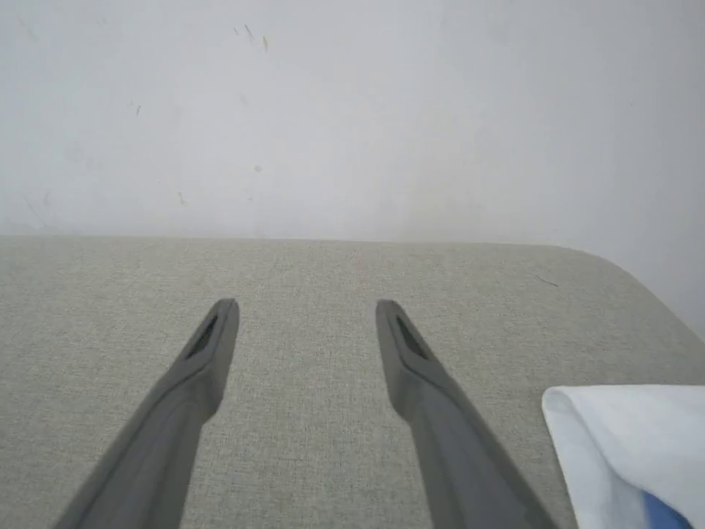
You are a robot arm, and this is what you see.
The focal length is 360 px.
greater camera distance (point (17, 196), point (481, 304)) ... point (17, 196)
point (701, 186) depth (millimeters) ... 548
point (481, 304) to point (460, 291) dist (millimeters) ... 22
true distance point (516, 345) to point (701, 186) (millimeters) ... 487
